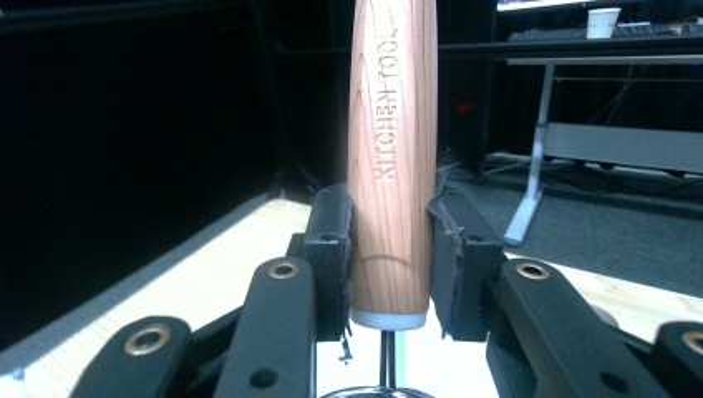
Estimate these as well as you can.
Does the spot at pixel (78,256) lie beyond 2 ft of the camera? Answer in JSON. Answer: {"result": true}
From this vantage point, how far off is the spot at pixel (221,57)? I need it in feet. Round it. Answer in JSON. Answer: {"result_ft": 4}
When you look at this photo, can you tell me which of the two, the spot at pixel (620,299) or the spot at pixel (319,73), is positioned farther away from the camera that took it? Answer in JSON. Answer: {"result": "spot at pixel (319,73)"}
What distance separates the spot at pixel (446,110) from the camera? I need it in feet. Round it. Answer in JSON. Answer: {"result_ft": 6}
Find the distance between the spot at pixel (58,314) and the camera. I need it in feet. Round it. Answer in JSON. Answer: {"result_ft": 4}
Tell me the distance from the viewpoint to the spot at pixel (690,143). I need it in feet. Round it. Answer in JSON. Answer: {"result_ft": 4}
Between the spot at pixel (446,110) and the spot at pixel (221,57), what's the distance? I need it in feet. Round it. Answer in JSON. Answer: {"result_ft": 4}
